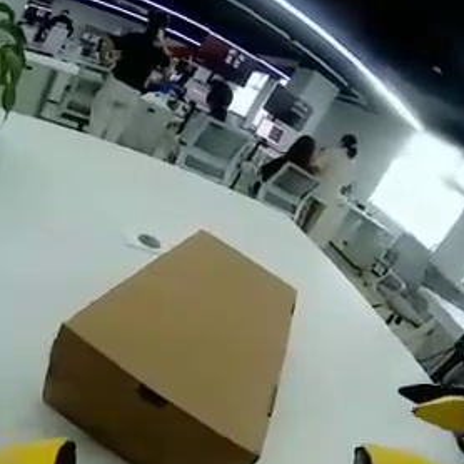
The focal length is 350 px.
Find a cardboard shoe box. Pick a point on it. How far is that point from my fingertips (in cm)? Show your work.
Where the fingertips would meet: pixel (209, 419), depth: about 12.4 cm
Cardboard shoe box: pixel (164, 368), depth: about 23.2 cm
Forward = object depth - fingertip depth = 23.2 - 12.4 = 10.8 cm
Right of the fingertips: about -3.2 cm
Down from the fingertips: about 0.6 cm
Total distance = sqrt(forward^2 + right^2 + down^2) = sqrt(10.8^2 + (-3.2)^2 + 0.6^2) = 11.3 cm
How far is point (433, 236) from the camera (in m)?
4.14
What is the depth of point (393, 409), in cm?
52.8
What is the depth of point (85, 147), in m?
0.83
